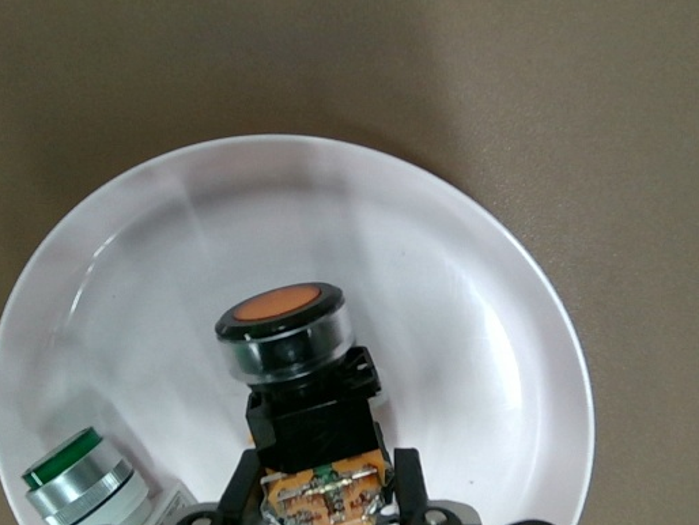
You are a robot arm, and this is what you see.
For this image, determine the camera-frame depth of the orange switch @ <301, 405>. About 13.7 cm
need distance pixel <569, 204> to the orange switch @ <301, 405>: About 10.0 cm
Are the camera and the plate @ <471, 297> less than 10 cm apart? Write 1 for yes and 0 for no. 0
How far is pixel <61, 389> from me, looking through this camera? About 17.3 cm
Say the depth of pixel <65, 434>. About 17.3 cm
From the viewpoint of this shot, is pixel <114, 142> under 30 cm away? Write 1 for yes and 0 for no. 1
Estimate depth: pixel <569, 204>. About 16.1 cm
